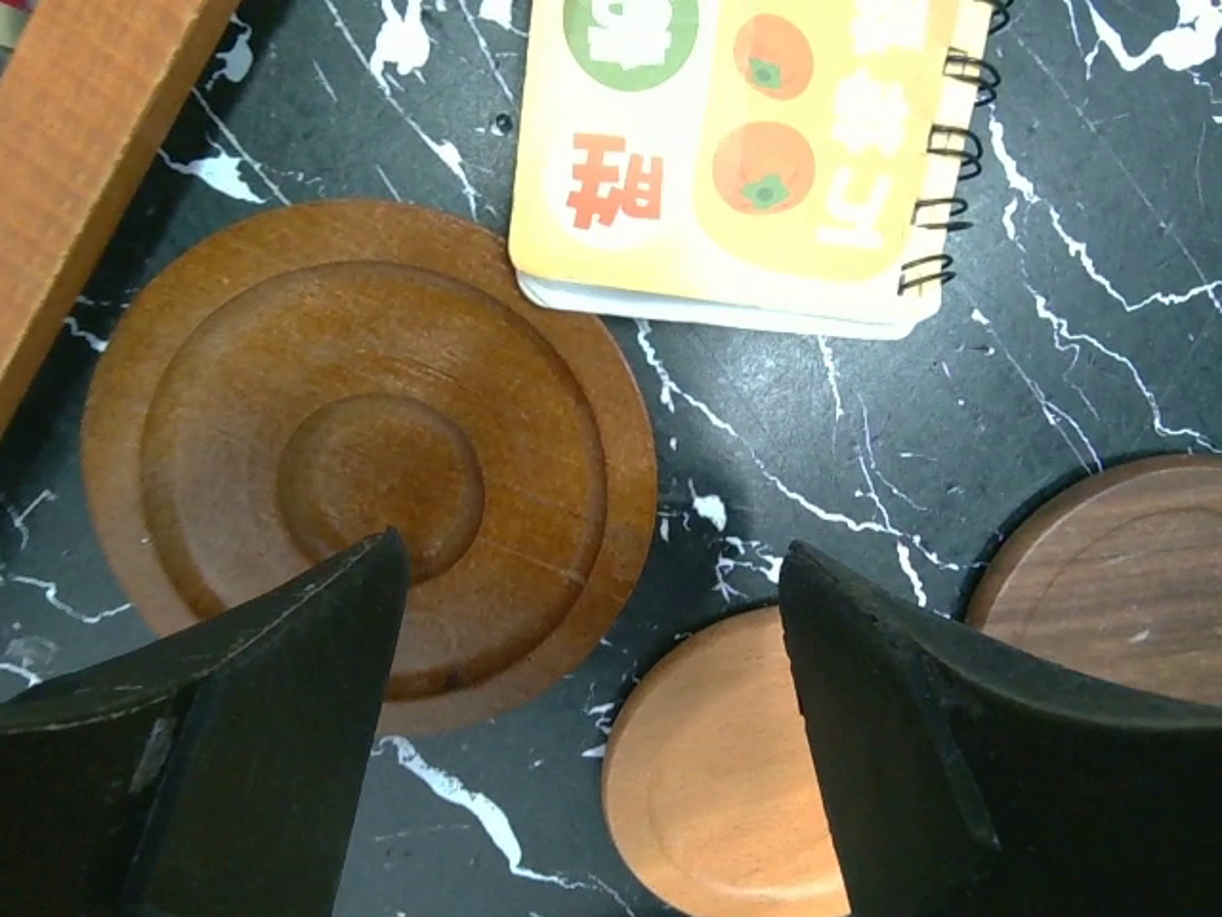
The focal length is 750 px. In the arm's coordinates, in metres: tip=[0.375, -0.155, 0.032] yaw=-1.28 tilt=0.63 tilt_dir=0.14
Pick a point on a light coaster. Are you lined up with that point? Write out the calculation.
Light coaster: pixel (736, 765)
Going straight down, the gripper lands at: (585, 549)
Offset right in the picture ~ 0.035 m
Offset up in the picture ~ -0.056 m
Picture right, in the arm's axes = (cos(yaw), sin(yaw)) = (cos(-1.28), sin(-1.28)) = (0.287, -0.958)
Picture up, in the arm's axes = (-sin(yaw), cos(yaw)) = (0.958, 0.287)
Move = offset right * picture right + offset up * picture up = 0.035 * (0.287, -0.958) + (-0.056) * (0.958, 0.287) = (-0.044, -0.050) m
New position = tip + move = (0.375, -0.155) + (-0.044, -0.050) = (0.331, -0.205) m
Length of the move = sqrt((-0.044)**2 + (-0.050)**2) = 0.067 m
Lined up (within 0.02 m)? 0.067 >= 0.02, so no
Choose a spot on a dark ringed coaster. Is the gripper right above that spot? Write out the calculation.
Dark ringed coaster: pixel (373, 449)
Going straight down, the gripper lands at: (585, 549)
Offset right in the picture ~ -0.042 m
Offset up in the picture ~ 0.021 m
Picture right, in the arm's axes = (cos(yaw), sin(yaw)) = (cos(-1.28), sin(-1.28)) = (0.287, -0.958)
Picture up, in the arm's axes = (-sin(yaw), cos(yaw)) = (0.958, 0.287)
Move = offset right * picture right + offset up * picture up = -0.042 * (0.287, -0.958) + 0.021 * (0.958, 0.287) = (0.008, 0.046) m
New position = tip + move = (0.375, -0.155) + (0.008, 0.046) = (0.383, -0.109) m
Length of the move = sqrt(0.008**2 + 0.046**2) = 0.047 m
Lined up (within 0.02 m)? 0.047 >= 0.02, so no
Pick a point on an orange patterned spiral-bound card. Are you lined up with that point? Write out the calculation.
Orange patterned spiral-bound card: pixel (745, 153)
Going straight down, the gripper lands at: (585, 549)
Offset right in the picture ~ 0.029 m
Offset up in the picture ~ 0.075 m
Picture right, in the arm's axes = (cos(yaw), sin(yaw)) = (cos(-1.28), sin(-1.28)) = (0.287, -0.958)
Picture up, in the arm's axes = (-sin(yaw), cos(yaw)) = (0.958, 0.287)
Move = offset right * picture right + offset up * picture up = 0.029 * (0.287, -0.958) + 0.075 * (0.958, 0.287) = (0.080, -0.006) m
New position = tip + move = (0.375, -0.155) + (0.080, -0.006) = (0.455, -0.161) m
Length of the move = sqrt(0.080**2 + (-0.006)**2) = 0.080 m
Lined up (within 0.02 m)? 0.080 >= 0.02, so no
